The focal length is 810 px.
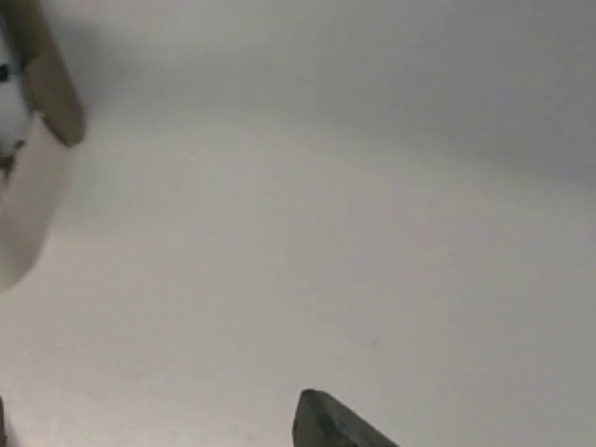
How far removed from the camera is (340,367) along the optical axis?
0.744ft

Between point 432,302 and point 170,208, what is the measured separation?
76mm

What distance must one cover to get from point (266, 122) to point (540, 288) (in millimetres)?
83

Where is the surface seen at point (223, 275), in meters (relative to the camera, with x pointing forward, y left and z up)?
(0.229, 0.022, -0.015)

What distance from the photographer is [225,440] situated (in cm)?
23.4

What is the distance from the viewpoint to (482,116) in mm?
216

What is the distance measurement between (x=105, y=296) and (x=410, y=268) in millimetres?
88

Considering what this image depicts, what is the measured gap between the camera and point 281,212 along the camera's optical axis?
225 millimetres

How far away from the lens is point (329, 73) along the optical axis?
22.0 cm

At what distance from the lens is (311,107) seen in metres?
0.222

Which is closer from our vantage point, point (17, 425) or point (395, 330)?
point (395, 330)

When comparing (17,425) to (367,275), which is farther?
(17,425)

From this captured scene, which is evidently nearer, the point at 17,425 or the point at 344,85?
the point at 344,85

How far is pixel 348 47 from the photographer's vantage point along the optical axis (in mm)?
219

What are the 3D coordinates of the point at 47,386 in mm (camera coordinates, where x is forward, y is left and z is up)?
(241, 79, -51)

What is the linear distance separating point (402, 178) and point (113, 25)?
9.0cm

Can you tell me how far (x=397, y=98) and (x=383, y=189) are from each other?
23 mm

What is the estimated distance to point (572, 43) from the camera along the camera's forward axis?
0.211 m

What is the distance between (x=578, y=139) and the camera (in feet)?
0.699

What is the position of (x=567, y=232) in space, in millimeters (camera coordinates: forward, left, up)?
(215, -66, -3)

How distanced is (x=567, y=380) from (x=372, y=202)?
6.8 centimetres
